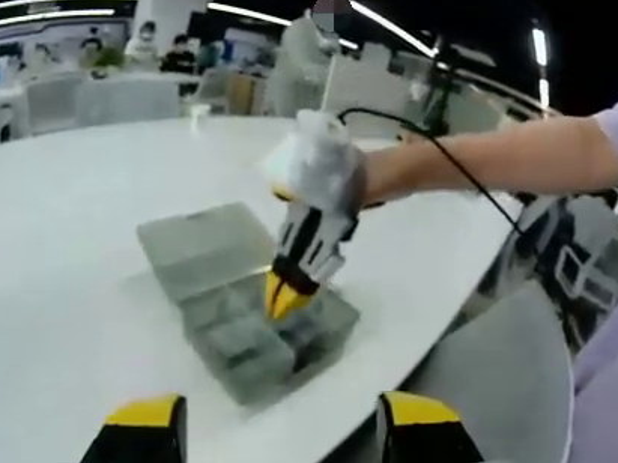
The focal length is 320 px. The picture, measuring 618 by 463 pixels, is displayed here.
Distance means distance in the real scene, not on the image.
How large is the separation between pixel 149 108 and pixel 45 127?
1119 millimetres

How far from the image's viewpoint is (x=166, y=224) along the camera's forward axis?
370mm

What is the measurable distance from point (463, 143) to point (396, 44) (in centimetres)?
577.0

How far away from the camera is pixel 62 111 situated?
1.48 metres

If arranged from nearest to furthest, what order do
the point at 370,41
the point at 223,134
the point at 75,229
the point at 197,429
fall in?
the point at 197,429 → the point at 75,229 → the point at 223,134 → the point at 370,41

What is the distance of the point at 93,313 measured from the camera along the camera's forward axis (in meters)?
0.30

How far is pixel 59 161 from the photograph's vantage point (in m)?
0.63

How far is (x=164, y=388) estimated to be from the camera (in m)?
0.25

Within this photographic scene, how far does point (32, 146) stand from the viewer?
2.324 ft

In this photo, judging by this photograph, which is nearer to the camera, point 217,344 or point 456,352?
point 217,344

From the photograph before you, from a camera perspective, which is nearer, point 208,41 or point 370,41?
point 208,41

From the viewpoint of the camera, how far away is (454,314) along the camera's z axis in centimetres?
47.3

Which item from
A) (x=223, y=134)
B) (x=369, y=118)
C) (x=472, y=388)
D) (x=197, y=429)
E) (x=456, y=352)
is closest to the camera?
(x=197, y=429)

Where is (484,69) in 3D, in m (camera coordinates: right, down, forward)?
(3.140, -2.871, 4.480)

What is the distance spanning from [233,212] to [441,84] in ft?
7.29

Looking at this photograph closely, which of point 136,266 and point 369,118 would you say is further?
point 369,118

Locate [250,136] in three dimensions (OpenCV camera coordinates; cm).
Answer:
(-20.8, -35.2, 112.4)

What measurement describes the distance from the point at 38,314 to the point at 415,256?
63.2 centimetres

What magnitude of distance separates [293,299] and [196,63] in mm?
3948

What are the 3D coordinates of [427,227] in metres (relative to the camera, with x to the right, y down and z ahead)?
(0.296, -0.013, 0.760)

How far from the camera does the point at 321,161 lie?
24.2cm

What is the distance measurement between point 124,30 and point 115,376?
640.0cm

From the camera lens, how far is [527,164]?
246 mm
